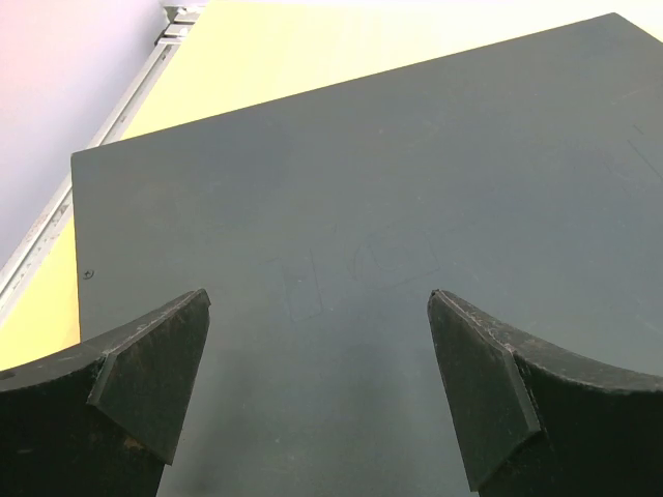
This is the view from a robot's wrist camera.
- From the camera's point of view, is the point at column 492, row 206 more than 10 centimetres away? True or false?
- true
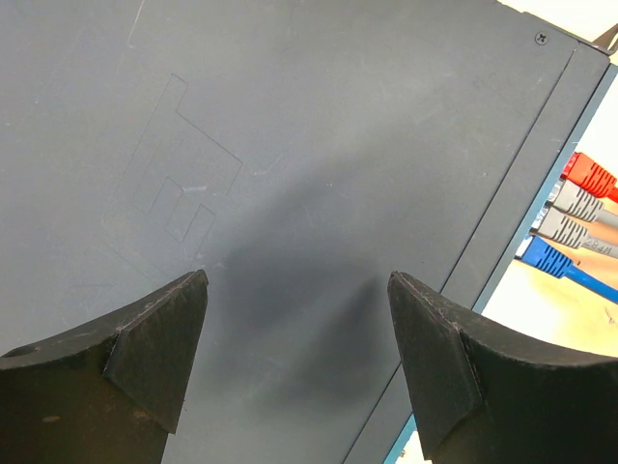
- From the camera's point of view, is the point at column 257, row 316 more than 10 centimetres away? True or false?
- true
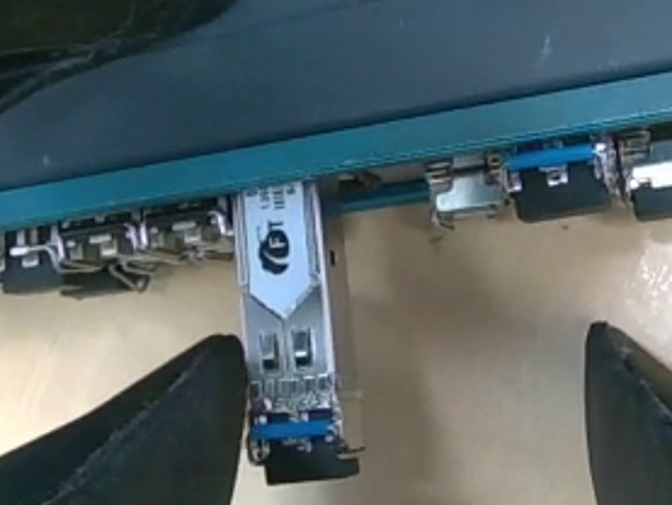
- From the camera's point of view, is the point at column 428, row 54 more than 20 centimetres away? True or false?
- false
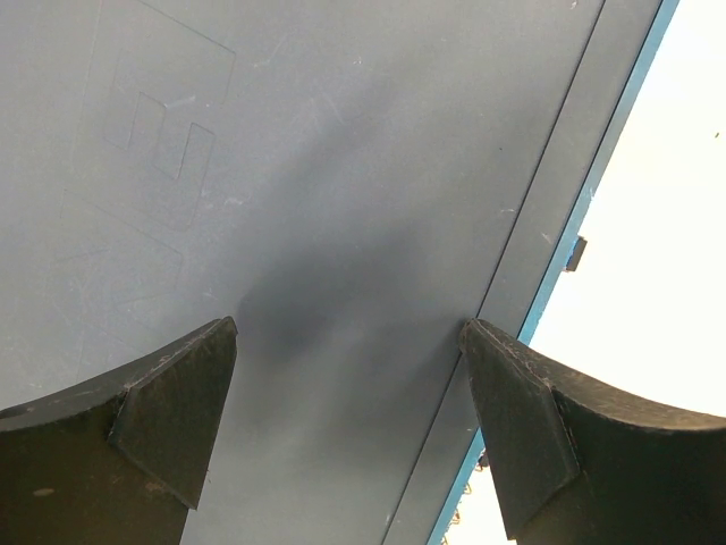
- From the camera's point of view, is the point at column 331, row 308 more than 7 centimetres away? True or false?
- true
